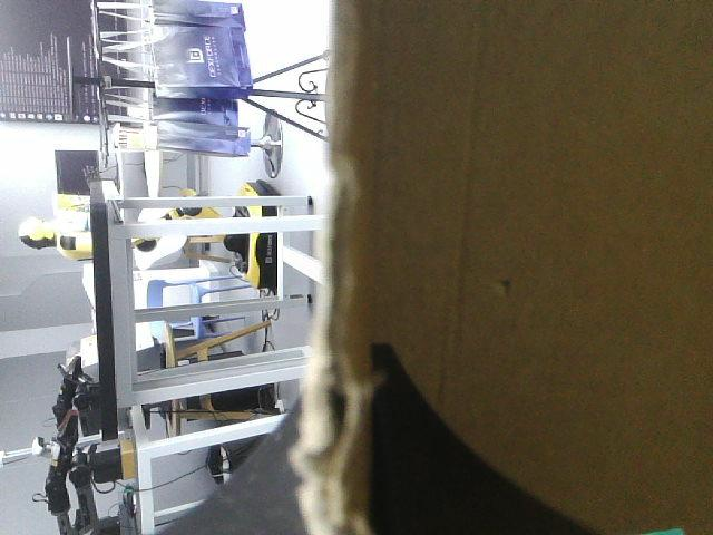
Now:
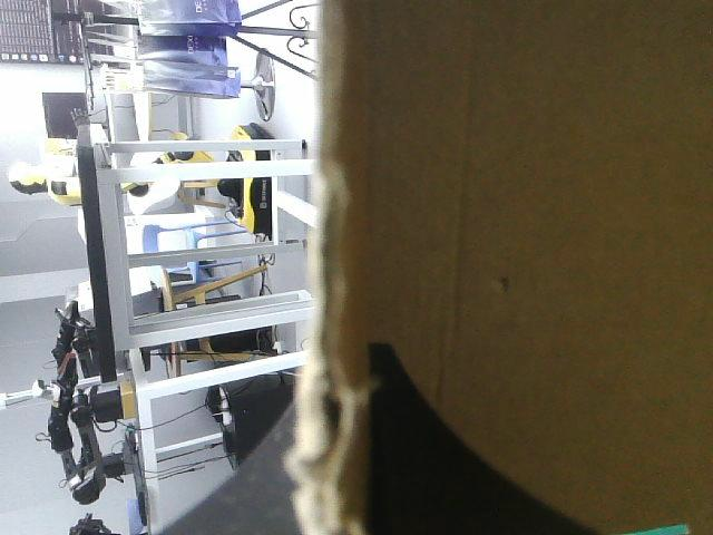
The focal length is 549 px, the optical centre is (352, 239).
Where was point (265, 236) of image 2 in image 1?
[269, 291]
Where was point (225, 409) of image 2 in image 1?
[226, 470]
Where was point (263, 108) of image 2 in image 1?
[270, 166]
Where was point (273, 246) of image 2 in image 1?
[277, 301]
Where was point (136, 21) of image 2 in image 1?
[152, 85]
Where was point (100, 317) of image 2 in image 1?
[104, 372]
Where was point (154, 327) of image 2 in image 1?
[157, 383]
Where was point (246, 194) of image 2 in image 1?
[252, 249]
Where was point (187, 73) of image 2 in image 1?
[199, 132]
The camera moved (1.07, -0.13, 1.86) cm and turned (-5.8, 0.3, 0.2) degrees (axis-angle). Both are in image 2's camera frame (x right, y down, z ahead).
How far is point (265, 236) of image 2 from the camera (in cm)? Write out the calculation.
Match in image 1: (269, 291)
Lens distortion: small
Corrected for the turn = (269, 291) rotated by (5.8, -0.3, -0.2) degrees = (267, 236)
Shift in x = 267 - 265 = 2 px, too small to triangulate
Estimated depth ≈ 362.4 cm
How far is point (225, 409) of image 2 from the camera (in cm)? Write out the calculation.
Match in image 1: (226, 470)
Lens distortion: small
Corrected for the turn = (226, 470) rotated by (5.8, -0.3, -0.2) degrees = (228, 408)
Shift in x = 228 - 225 = 3 px, too small to triangulate
Estimated depth ≈ 230.8 cm
